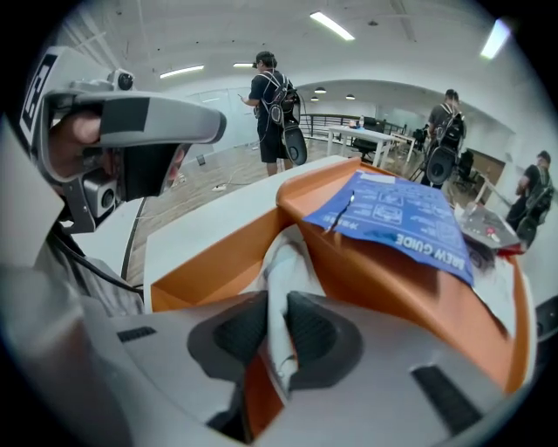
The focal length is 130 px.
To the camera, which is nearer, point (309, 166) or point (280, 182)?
point (280, 182)

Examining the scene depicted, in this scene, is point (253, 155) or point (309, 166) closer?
point (309, 166)

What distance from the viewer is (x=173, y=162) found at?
0.288 feet

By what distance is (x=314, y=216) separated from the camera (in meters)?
0.09

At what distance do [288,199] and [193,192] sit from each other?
99.92 inches

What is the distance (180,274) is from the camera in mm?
81

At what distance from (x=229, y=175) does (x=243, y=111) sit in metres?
3.80

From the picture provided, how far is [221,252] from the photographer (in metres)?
0.10

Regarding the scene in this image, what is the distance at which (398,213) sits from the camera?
6.3 centimetres

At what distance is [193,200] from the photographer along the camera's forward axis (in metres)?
1.82

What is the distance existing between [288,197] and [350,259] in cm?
6.7

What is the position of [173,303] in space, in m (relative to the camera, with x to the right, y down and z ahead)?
(-0.088, 0.063, 0.080)

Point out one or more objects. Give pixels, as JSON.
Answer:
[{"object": "white packet", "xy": [282, 261]}]

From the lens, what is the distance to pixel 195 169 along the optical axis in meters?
3.02

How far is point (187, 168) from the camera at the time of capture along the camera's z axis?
3282mm

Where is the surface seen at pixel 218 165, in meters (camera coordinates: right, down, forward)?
(-1.589, -1.547, 2.971)

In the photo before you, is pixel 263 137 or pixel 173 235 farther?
pixel 263 137

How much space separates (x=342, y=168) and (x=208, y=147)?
5467mm
